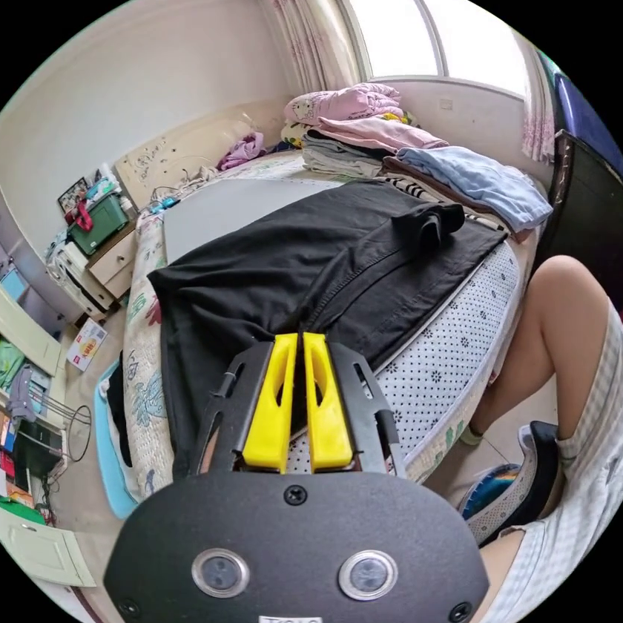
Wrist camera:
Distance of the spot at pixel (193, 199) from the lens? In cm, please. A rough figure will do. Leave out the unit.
98

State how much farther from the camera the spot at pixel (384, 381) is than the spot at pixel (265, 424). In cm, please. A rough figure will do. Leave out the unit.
9

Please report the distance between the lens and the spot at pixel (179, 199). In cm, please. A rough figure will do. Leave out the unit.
111

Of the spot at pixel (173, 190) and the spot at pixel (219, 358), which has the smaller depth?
spot at pixel (219, 358)

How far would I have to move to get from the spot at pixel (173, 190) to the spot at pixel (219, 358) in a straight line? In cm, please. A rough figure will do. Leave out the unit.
177

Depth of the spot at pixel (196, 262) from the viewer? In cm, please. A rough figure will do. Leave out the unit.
33

